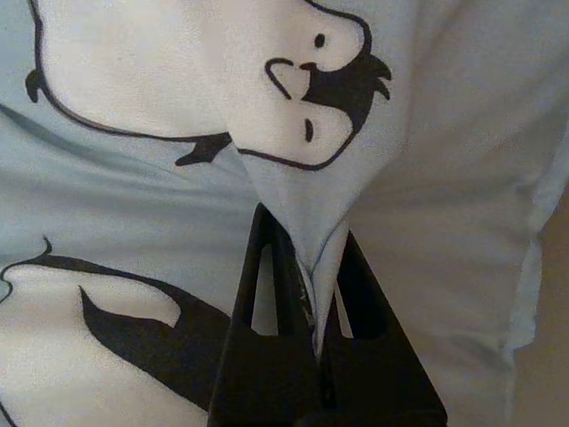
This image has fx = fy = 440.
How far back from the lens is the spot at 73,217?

Seen from the camera, the spot at 73,217 lies at a depth of 14.1 cm.

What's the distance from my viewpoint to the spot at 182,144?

The picture puts the spot at 182,144 at a depth of 13.6 cm.

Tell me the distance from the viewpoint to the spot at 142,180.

Measured from the camera, the spot at 142,180 is 13.9 cm away.

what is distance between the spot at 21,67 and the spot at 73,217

The estimated distance from the spot at 73,217 to the spot at 21,67 is 5.5 cm.

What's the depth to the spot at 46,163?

The distance from the camera to the spot at 46,163 is 14.2 cm.

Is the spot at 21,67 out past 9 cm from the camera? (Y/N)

Y

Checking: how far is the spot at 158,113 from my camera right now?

The depth of the spot at 158,113 is 13.5 cm.

